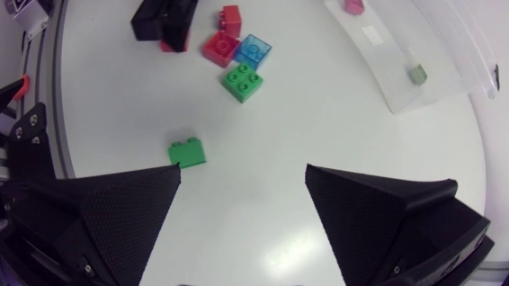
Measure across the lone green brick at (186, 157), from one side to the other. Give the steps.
Real size ~ 2.3 cm
Opposite edges: (183, 141), (189, 167)
Size in pixels = sqrt((189 - 183)**2 + (167 - 141)**2) = 27 px
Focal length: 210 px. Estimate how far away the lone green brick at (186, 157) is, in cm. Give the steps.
Distance from the camera = focal length * real size / size in pixels = 210 * 2.3 / 27 = 17.9 cm
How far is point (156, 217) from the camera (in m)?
0.075
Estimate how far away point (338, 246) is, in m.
0.066
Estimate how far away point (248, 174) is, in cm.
20.8
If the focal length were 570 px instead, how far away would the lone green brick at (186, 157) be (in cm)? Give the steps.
Distance from the camera = focal length * real size / size in pixels = 570 * 2.3 / 27 = 48.6 cm
